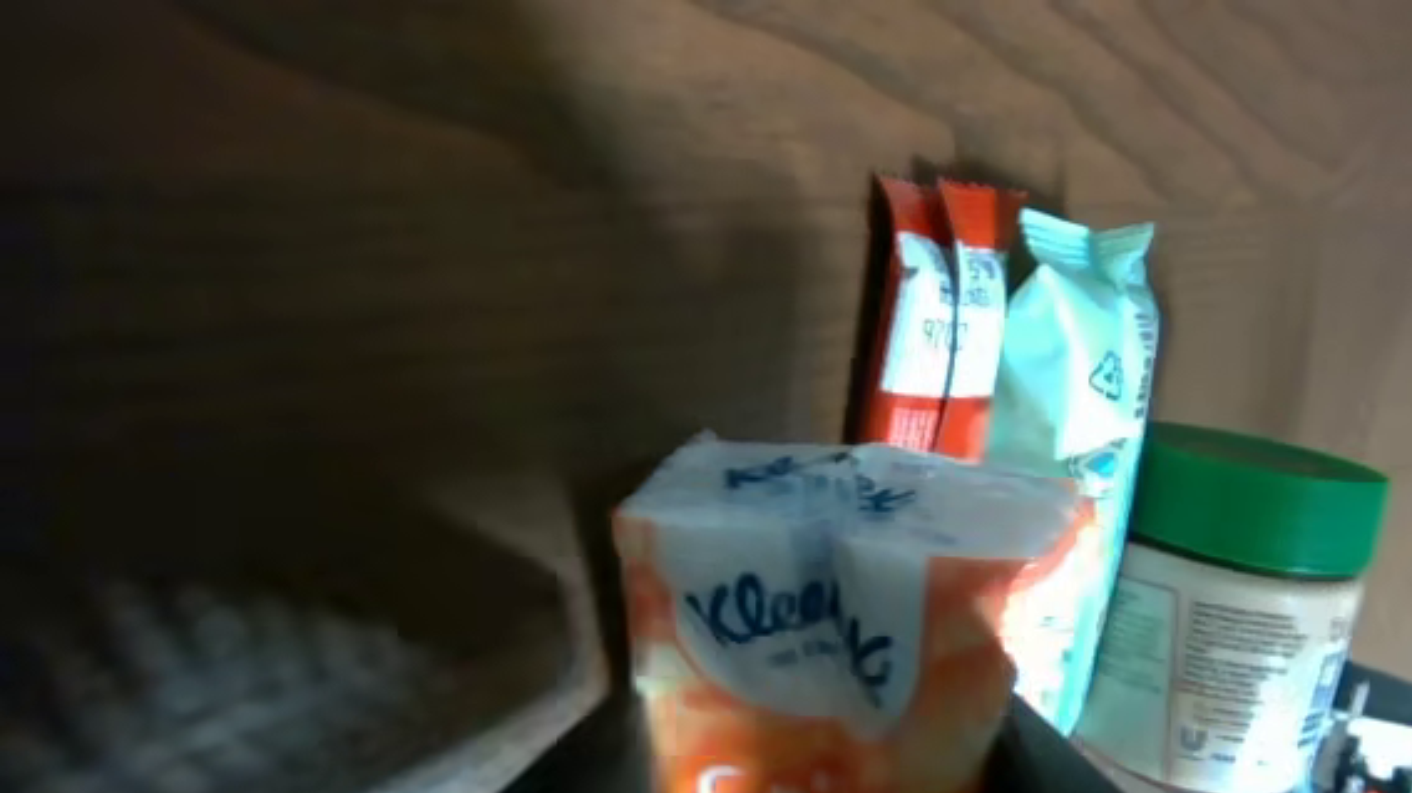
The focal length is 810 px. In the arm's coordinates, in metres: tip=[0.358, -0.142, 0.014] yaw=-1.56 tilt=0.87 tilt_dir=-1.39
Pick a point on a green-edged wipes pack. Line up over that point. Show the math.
Green-edged wipes pack: at (1070, 413)
Going straight down, the gripper lands at: (793, 734)
Gap right in the picture ≈ 0.076 m
Gap up in the picture ≈ 0.023 m
Picture right, in the arm's axes = (cos(yaw), sin(yaw)) = (cos(-1.56), sin(-1.56)) = (0.011, -1.000)
Picture up, in the arm's axes = (-sin(yaw), cos(yaw)) = (1.000, 0.011)
Move = gap right × picture right + gap up × picture up = 0.076 × (0.011, -1.000) + 0.023 × (1.000, 0.011) = (0.024, -0.076) m
Target = tip + move = (0.358, -0.142) + (0.024, -0.076) = (0.382, -0.218) m
Length of the move = √(0.024² + (-0.076)²) = 0.080 m
Already lined up (within 0.02 m)? 0.080 ≥ 0.02, so no
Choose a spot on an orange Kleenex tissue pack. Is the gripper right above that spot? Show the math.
Orange Kleenex tissue pack: at (841, 568)
Going straight down, the gripper lands at: (793, 734)
Gap right in the picture ≈ -0.006 m (as if seen from straight overhead; perspective puts the point's pixel right of the landing spot)
Gap up in the picture ≈ 0.028 m
Picture right, in the arm's axes = (cos(yaw), sin(yaw)) = (cos(-1.56), sin(-1.56)) = (0.011, -1.000)
Picture up, in the arm's axes = (-sin(yaw), cos(yaw)) = (1.000, 0.011)
Move = gap right × picture right + gap up × picture up = -0.006 × (0.011, -1.000) + 0.028 × (1.000, 0.011) = (0.028, 0.006) m
Target = tip + move = (0.358, -0.142) + (0.028, 0.006) = (0.386, -0.136) m
Length of the move = √(0.028² + 0.006²) = 0.029 m
Lined up (within 0.02 m)? 0.029 ≥ 0.02, so no
